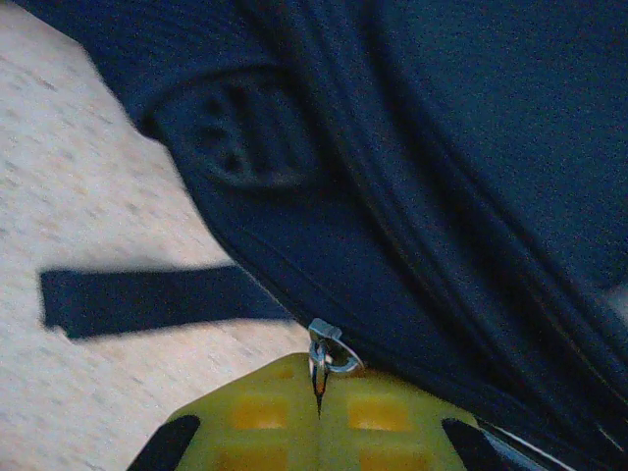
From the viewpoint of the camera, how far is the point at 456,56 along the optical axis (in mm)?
165

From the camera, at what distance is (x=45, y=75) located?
15.7cm

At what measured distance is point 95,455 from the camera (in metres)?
0.161

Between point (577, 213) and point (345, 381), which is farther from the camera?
point (577, 213)

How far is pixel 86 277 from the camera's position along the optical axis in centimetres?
15.6

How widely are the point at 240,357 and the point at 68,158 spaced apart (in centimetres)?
11.0

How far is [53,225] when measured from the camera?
158 millimetres

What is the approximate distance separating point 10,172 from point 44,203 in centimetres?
1.9

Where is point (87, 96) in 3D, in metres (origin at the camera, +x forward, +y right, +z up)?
(0.158, -0.094, 0.058)

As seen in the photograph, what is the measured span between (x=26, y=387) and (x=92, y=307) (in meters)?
0.045

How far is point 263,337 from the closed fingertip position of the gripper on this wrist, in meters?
0.074

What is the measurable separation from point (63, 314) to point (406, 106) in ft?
0.534

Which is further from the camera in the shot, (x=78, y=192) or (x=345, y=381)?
(x=78, y=192)

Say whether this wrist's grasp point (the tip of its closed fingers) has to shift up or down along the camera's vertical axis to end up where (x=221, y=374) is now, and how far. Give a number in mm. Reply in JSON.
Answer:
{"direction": "down", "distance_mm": 25}

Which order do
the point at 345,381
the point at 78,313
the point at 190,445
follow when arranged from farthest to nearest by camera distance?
1. the point at 78,313
2. the point at 345,381
3. the point at 190,445

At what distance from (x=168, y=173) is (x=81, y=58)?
6.0 centimetres

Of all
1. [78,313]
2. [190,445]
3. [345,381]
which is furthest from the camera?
[78,313]

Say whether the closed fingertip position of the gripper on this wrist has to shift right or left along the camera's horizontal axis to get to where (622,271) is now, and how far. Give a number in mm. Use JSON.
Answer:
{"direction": "right", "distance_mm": 131}

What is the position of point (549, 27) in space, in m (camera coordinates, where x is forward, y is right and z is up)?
(0.170, 0.106, 0.093)

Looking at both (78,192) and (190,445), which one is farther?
(78,192)

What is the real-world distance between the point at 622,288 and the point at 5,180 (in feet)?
0.863

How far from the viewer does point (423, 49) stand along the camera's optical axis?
0.157 meters

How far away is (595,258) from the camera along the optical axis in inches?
6.42

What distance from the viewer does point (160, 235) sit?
160 mm

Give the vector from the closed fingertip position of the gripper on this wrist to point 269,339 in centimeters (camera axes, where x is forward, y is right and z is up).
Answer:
(7.0, -2.0, -1.0)

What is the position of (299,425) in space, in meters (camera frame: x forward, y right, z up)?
(0.061, -0.002, -0.030)

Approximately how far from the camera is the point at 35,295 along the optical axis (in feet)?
0.519
